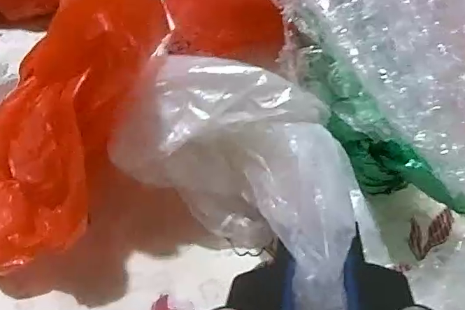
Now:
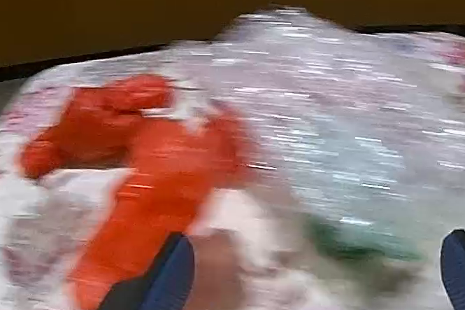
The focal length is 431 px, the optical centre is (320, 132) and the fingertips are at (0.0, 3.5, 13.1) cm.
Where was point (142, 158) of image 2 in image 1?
[70, 6]
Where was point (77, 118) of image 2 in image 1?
out of view
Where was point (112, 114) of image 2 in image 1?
out of view
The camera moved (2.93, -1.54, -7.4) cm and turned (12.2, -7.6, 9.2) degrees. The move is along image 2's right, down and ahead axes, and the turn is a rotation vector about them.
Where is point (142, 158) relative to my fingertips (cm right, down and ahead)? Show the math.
In image 1: (70, 6)
Lens distortion: too large to triangulate
Depth by eye ≈ 19.7 cm
Right of the camera ≈ -8.6 cm
Down from the camera ≈ 1.2 cm
From the fingertips = (right, down, depth) − fingertips = (-8.6, 1.2, 19.7) − (0.0, 3.5, 13.1) = (-8.6, -2.3, 6.6) cm
Would closing now pinch that exact spot? no
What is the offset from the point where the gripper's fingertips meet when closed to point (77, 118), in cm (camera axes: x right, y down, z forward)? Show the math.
In image 1: out of view, so can't triangulate
Depth by eye ≈ 28.6 cm
Right of the camera ≈ -18.2 cm
Down from the camera ≈ -1.1 cm
From the fingertips = (right, down, depth) − fingertips = (-18.2, -1.1, 28.6) − (0.0, 3.5, 13.1) = (-18.2, -4.6, 15.5) cm
Would closing now pinch that exact spot? no
